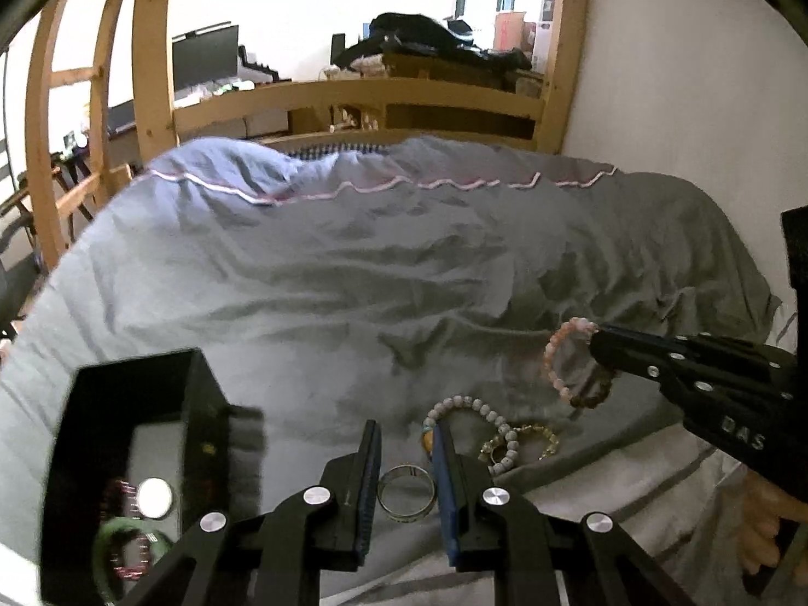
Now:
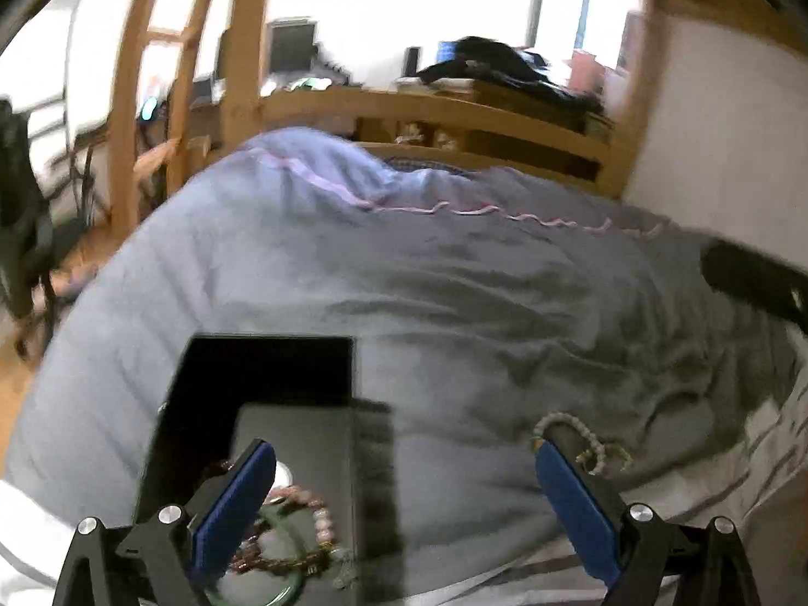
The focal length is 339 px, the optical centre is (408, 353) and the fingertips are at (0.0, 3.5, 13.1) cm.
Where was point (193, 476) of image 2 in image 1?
[95, 500]
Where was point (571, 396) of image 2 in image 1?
[476, 374]
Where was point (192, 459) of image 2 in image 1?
[91, 483]
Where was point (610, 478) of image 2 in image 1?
[526, 469]
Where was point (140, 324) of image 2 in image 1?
[54, 363]
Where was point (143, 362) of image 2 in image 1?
[56, 399]
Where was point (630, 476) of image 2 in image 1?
[552, 465]
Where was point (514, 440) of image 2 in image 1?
[403, 434]
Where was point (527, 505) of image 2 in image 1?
[408, 510]
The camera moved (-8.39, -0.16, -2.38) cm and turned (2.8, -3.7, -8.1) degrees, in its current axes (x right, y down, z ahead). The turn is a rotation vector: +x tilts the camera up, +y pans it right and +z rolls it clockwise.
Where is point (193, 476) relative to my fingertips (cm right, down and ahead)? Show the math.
Match in image 1: (95, 500)
Lens distortion: too large to triangulate
Depth ≈ 17.6 cm
Right of the camera ≈ -13.8 cm
Down from the camera ≈ 7.9 cm
Offset = (right, down, depth) − fingertips = (-13.8, 7.9, 17.6) − (0.0, 3.5, 13.1) = (-13.8, 4.4, 4.5) cm
Is that point where the fingertips would close? no
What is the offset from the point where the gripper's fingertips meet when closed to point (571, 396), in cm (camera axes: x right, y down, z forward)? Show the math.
Match in image 1: (476, 374)
Lens distortion: too large to triangulate
Depth ≈ 28.3 cm
Right of the camera ≈ 15.0 cm
Down from the camera ≈ 3.9 cm
Offset = (right, down, depth) − fingertips = (15.0, 3.9, 28.3) − (0.0, 3.5, 13.1) = (15.0, 0.4, 15.2) cm
Is that point where the fingertips would close? no
